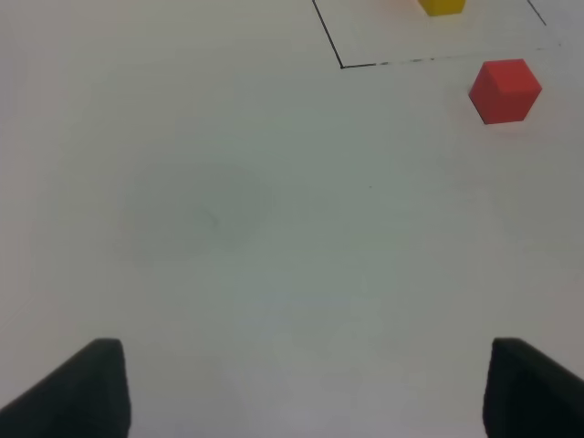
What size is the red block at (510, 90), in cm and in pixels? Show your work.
Actual size ≈ 6.0 cm
Opposite edges: (470, 94), (541, 88)
Apparent size = √((541 - 470)² + (94 - 88)²) = 71 px
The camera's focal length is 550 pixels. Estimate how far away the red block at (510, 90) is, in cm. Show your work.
Depth = focal length · actual size / apparent size = 550 · 6.0 / 71 = 46.5 cm
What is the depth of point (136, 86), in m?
0.48
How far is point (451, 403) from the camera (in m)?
0.34
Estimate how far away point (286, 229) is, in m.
0.40
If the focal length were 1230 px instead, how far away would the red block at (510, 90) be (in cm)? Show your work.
Depth = focal length · actual size / apparent size = 1230 · 6.0 / 71 = 103.9 cm
